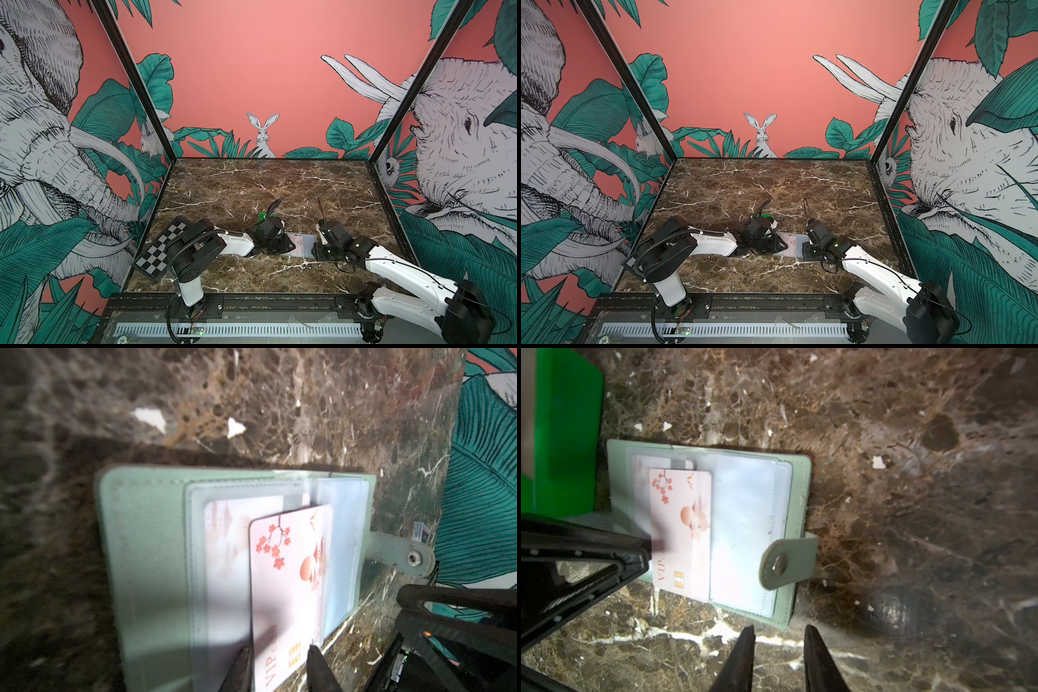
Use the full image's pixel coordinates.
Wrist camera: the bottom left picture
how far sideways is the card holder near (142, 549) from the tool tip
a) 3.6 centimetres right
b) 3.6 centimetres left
b) 3.6 centimetres left

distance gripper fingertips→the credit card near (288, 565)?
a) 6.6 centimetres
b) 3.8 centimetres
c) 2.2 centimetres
b) 3.8 centimetres

